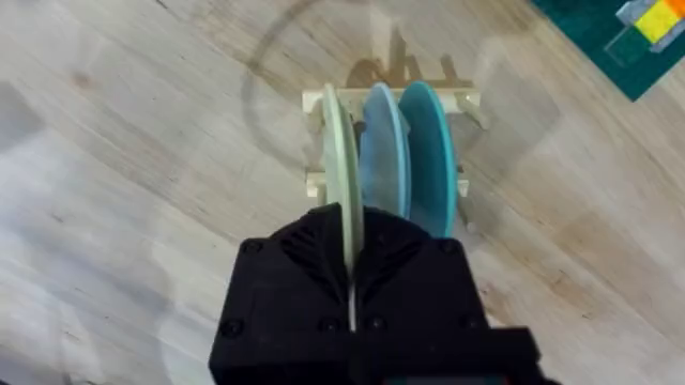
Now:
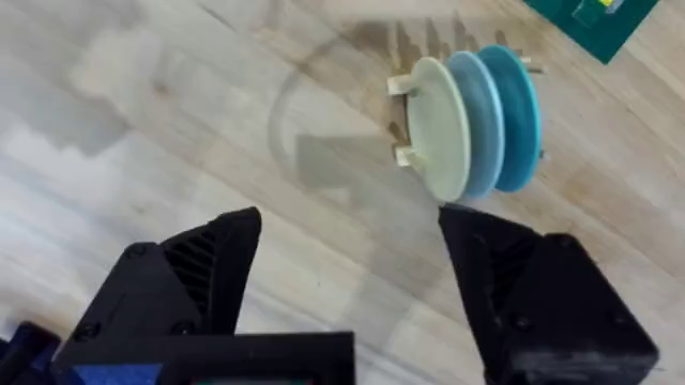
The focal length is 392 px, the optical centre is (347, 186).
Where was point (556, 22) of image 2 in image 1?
[580, 45]
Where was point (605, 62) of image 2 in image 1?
[632, 99]
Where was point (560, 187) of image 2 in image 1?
[555, 235]
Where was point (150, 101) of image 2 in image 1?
[67, 93]
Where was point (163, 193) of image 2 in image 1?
[87, 202]
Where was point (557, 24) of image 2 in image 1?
[581, 47]
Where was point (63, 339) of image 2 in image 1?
out of view
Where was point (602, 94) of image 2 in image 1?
[621, 136]
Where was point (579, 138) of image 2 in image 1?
[586, 184]
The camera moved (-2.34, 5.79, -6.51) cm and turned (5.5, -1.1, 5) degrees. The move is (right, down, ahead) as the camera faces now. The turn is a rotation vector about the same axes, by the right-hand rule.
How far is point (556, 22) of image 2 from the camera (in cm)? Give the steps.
In image 1: (580, 45)
Lens distortion: small
With the camera's turn undone = (580, 45) rotated by (-5.5, 1.1, -5) degrees = (571, 65)
Disparity in y = 65 - 22 = 43 px
Pixels from centre = 65 - 186 = -121 px
Depth = (focal length × move down - pixels from centre × move ahead) / disparity = (392 × 5.79 - (-121) × (-6.51)) / 43 = (2269.68 - 787.71) / 43 = 1481.97 / 43 = 34.5 cm
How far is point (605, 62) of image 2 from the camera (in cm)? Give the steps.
In image 1: (632, 99)
Lens distortion: small
With the camera's turn undone = (632, 99) rotated by (-5.5, 1.1, -5) degrees = (631, 112)
Disparity in y = 112 - 62 = 50 px
Pixels from centre = 112 - 186 = -74 px
Depth = (focal length × move down - pixels from centre × move ahead) / disparity = (392 × 5.79 - (-74) × (-6.51)) / 50 = (2269.68 - 481.74) / 50 = 1787.94 / 50 = 35.8 cm
